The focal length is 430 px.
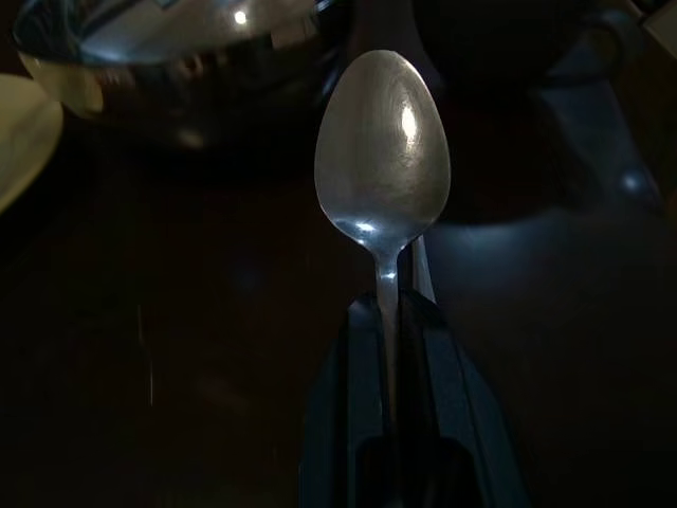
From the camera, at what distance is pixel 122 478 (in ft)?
0.441

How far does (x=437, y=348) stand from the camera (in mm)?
80

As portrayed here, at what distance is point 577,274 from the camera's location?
0.555ft

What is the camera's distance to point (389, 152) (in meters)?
0.124

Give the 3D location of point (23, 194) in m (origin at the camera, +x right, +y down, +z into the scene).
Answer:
(-0.168, -0.030, 0.226)

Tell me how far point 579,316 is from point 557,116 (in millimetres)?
128

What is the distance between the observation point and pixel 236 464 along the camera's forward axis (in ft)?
0.439

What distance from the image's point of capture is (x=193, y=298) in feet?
0.579

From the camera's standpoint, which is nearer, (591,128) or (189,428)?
(189,428)

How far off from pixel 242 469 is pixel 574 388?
110 mm

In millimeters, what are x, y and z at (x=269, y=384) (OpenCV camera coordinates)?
(-24, 47, 149)

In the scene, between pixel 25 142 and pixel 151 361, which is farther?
pixel 25 142

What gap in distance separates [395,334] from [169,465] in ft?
0.299

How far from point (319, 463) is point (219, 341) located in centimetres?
10.6

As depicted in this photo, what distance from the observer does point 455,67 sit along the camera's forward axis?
22.5cm

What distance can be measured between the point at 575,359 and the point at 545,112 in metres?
0.149

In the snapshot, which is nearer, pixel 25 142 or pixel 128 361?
pixel 128 361

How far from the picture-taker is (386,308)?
0.105 metres

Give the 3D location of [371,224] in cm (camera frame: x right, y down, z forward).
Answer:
(1.0, -0.7, 12.3)

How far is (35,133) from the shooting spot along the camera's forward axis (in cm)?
23.5

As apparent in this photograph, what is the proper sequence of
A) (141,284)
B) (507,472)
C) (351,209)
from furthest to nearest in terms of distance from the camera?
(141,284), (351,209), (507,472)

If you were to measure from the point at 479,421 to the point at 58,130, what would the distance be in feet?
0.827

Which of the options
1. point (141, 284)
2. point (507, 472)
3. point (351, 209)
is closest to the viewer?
point (507, 472)
